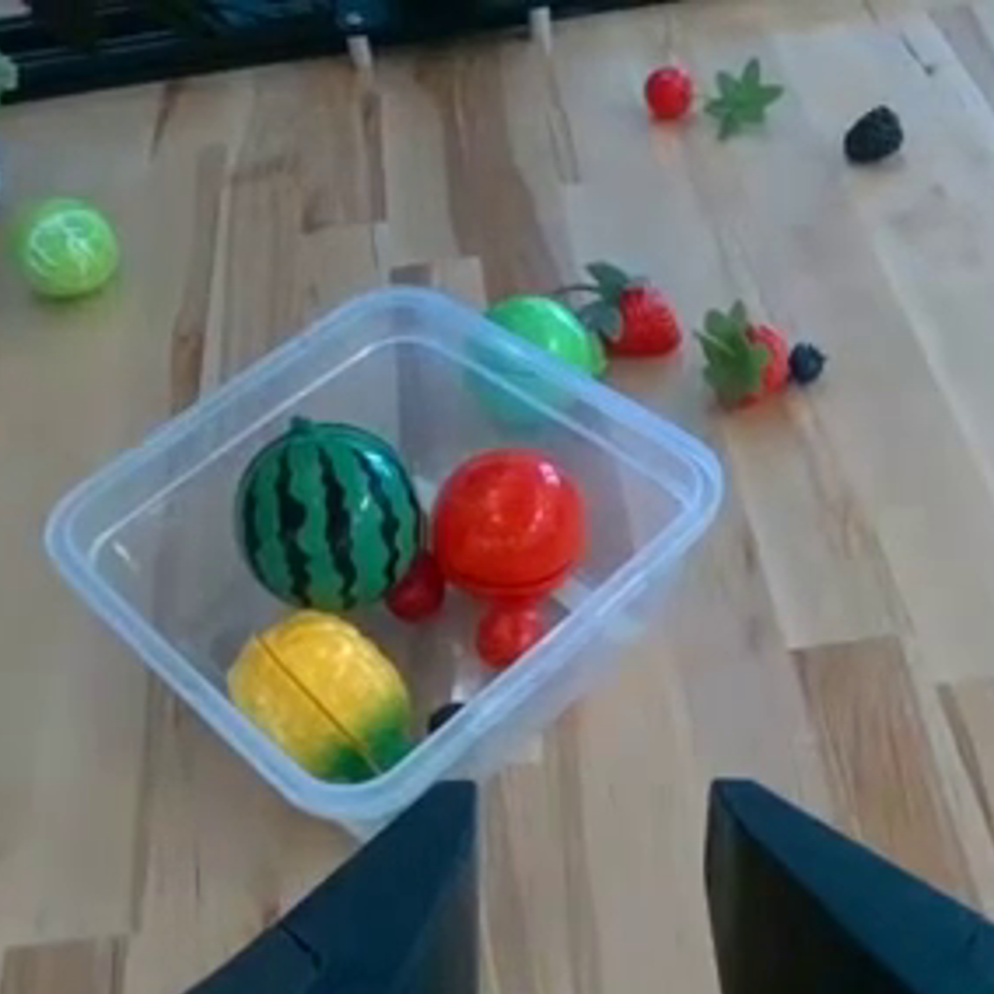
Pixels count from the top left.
Query: After turning this image a quarter turn counterclockwise, is the dark-striped green fruit near (x=327, y=495) below or above the small red cherry near (x=505, y=617)?
Result: below
Query: If the lens is focused on the red tomato near (x=670, y=92), should I tell the photographer to turn the focus nearer or farther to sharpen the small red cherry near (x=505, y=617)?
Result: nearer
Query: Making a collage where they overlap and the real depth order is kept, which of the red tomato near (x=670, y=92) or the dark-striped green fruit near (x=327, y=495) goes behind?
Result: the red tomato
Query: Starting at the red tomato near (x=670, y=92) in the picture, which direction, left or right, leads horizontally to the dark-striped green fruit near (x=327, y=495)?
Result: left
Query: Once the picture is rotated 180 degrees, which would have the larger top-origin y pixel value, the small red cherry near (x=505, y=617) or the red tomato near (x=670, y=92)?
Result: the red tomato
